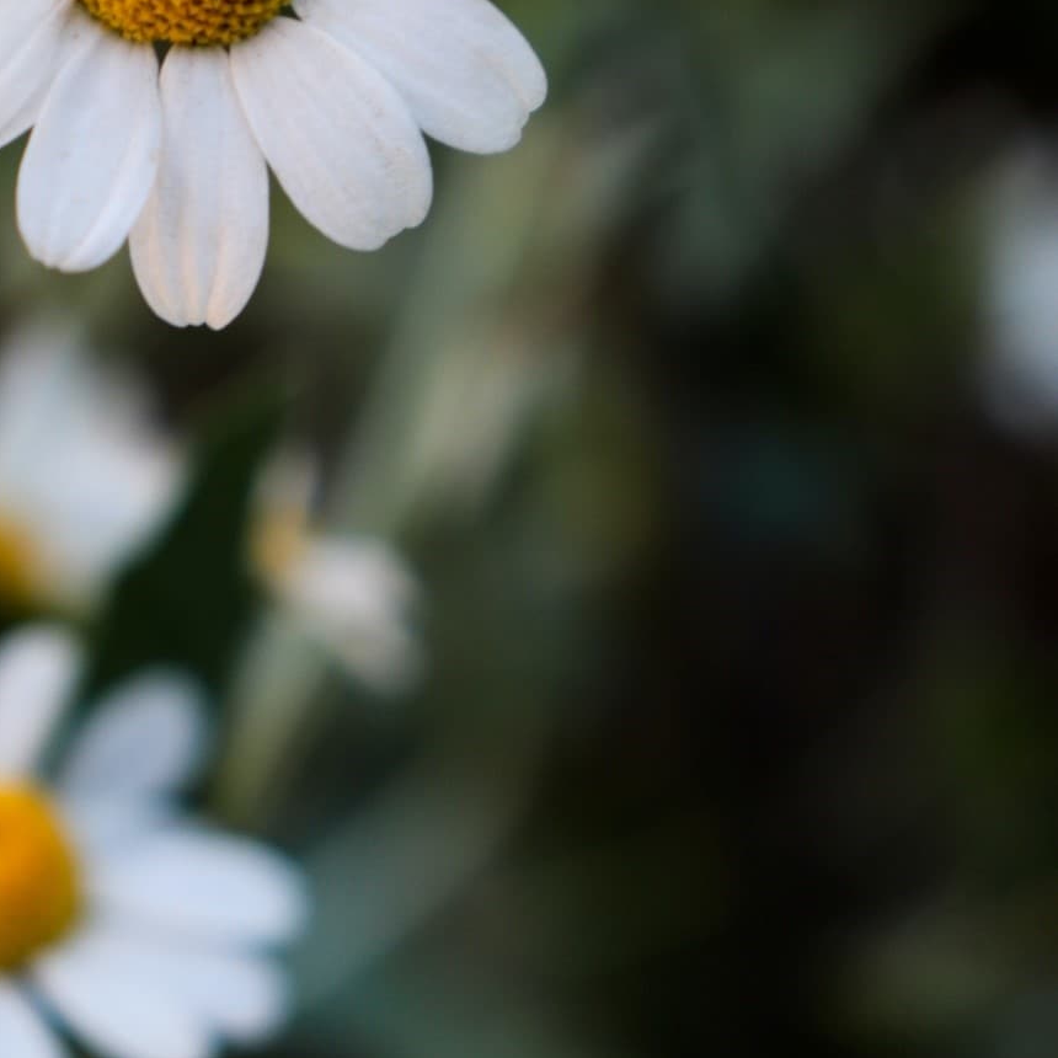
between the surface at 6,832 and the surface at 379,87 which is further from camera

The surface at 6,832.

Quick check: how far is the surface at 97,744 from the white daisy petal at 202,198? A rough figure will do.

0.05 m.

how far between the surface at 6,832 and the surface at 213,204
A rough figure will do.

0.04 m.

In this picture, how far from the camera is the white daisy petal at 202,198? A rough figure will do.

0.14 m.

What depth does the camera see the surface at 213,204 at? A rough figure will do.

0.14 m.

